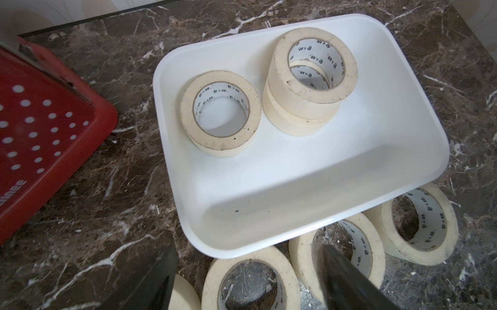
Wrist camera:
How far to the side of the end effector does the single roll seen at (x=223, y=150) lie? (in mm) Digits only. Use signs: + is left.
31
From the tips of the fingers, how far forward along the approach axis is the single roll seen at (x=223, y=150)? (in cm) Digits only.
15.0
